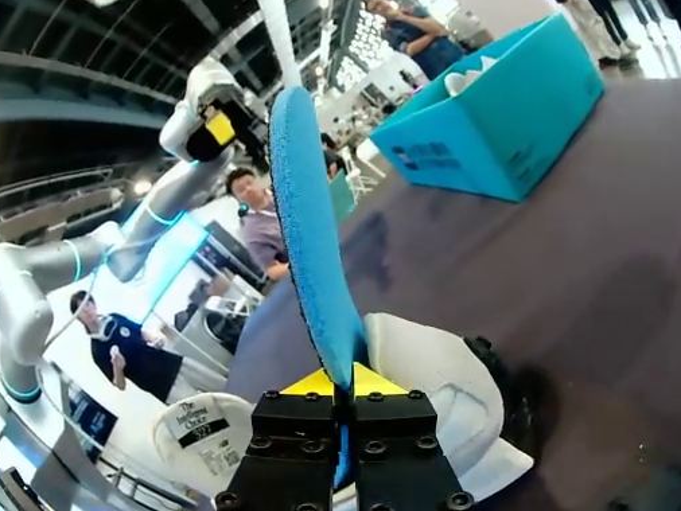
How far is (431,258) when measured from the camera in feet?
1.11

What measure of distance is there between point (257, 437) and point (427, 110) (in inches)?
13.02

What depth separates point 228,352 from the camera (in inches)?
123.90

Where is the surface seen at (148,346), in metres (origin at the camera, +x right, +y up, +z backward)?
(-1.255, -0.584, -1.472)

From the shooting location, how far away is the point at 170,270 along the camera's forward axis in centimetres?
202.3

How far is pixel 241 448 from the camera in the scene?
143 millimetres

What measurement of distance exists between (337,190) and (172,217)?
0.99m

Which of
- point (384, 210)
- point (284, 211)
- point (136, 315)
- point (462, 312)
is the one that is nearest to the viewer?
point (284, 211)

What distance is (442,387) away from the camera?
9.2 cm

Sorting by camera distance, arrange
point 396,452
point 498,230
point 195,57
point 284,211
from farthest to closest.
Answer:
point 195,57 → point 498,230 → point 284,211 → point 396,452

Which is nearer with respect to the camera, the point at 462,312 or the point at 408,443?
the point at 408,443

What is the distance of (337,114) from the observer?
6.71 meters

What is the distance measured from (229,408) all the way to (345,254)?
0.47 m

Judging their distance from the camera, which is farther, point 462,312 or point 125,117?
point 125,117

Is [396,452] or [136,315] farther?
[136,315]

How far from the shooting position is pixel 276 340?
55.7cm

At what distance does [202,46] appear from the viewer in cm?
418.1

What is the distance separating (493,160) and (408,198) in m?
0.30

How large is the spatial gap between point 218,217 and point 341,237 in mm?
5103

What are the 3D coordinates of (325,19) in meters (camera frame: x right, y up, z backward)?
(-0.432, 6.077, -5.407)

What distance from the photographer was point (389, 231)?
50.6cm

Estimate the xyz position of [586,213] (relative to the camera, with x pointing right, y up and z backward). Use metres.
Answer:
(0.220, 0.040, -0.181)

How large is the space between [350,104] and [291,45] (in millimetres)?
2228
